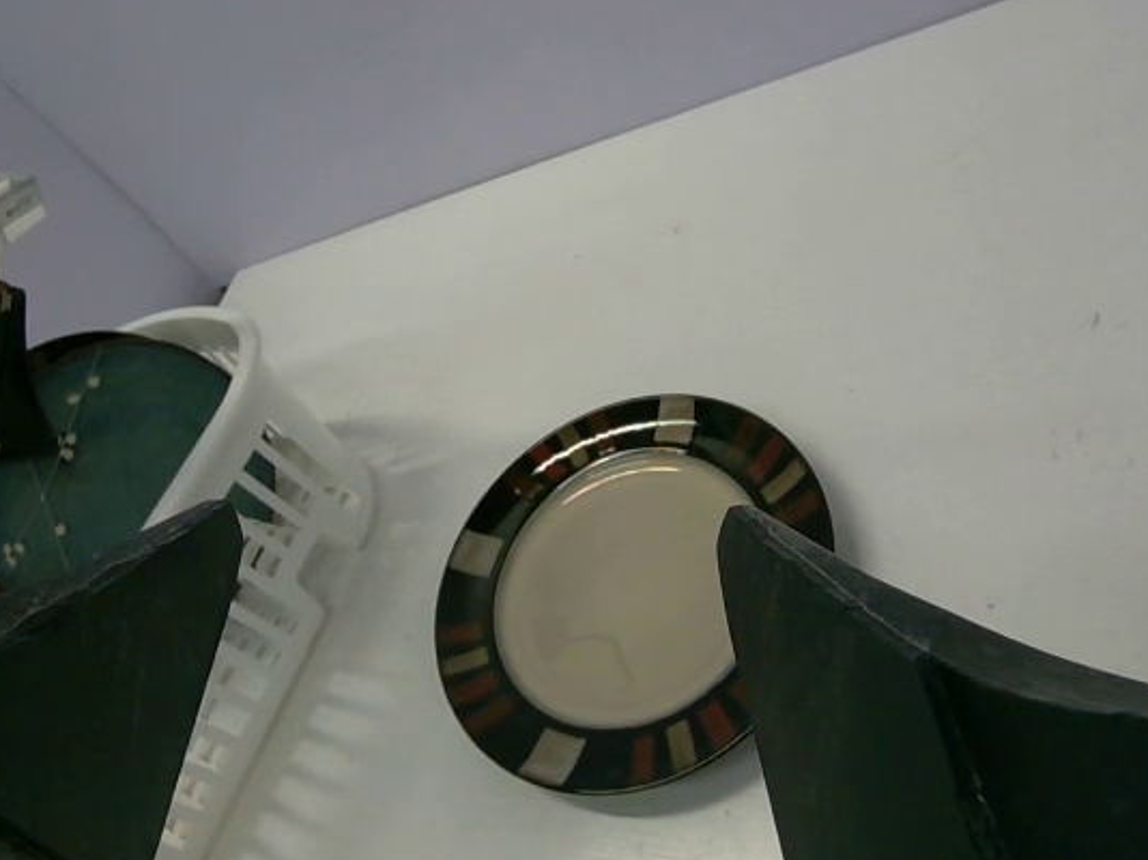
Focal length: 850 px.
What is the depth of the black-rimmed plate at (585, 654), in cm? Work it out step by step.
True size ~ 22.0 cm
Edge pixels: (536, 783), (707, 401)
Apparent size = sqrt((707 - 536)**2 + (783 - 401)**2) = 419 px
Distance = focal length * true size / apparent size = 850 * 22.0 / 419 = 44.6 cm
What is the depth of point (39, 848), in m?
0.089
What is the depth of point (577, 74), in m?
0.700
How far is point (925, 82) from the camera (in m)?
0.568
